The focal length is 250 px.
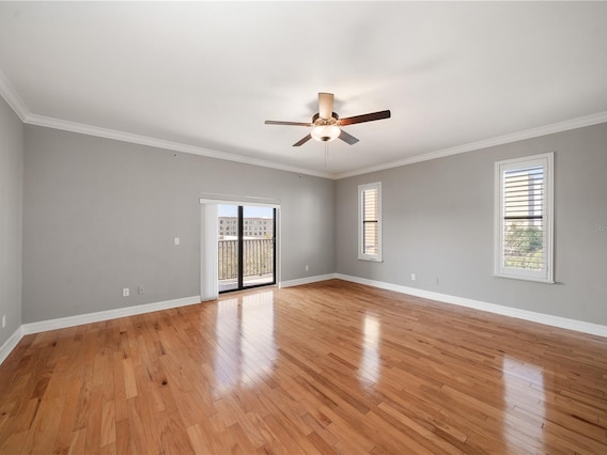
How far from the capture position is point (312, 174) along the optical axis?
6.24 m

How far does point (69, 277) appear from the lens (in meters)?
3.22

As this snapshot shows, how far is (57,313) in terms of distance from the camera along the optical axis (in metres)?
3.12

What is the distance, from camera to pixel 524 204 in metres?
3.97

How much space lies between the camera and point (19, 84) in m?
2.36

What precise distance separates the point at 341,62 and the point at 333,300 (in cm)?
381

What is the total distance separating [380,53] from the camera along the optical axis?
2095 mm

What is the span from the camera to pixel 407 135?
396 centimetres

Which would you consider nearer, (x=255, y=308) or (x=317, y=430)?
(x=317, y=430)

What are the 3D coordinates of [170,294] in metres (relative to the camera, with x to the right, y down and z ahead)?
(-2.29, 1.14, 4.07)

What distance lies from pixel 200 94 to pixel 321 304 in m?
3.67

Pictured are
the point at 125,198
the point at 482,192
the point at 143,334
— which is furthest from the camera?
the point at 482,192

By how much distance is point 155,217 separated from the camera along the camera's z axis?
3945mm

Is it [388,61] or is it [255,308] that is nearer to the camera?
[388,61]

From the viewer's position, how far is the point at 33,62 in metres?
2.06

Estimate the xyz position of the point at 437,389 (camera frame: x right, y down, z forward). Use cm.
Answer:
(114, 139, 219)

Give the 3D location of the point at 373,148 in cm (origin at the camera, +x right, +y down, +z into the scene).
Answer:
(125, -144, 459)

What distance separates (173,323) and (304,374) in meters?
2.20

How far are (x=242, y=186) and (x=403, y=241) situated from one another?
359 cm

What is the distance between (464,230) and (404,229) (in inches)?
42.7

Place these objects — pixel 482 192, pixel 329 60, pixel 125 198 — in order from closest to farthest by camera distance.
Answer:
pixel 329 60, pixel 125 198, pixel 482 192

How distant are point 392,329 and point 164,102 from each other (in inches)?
160

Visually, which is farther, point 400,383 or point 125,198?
point 125,198
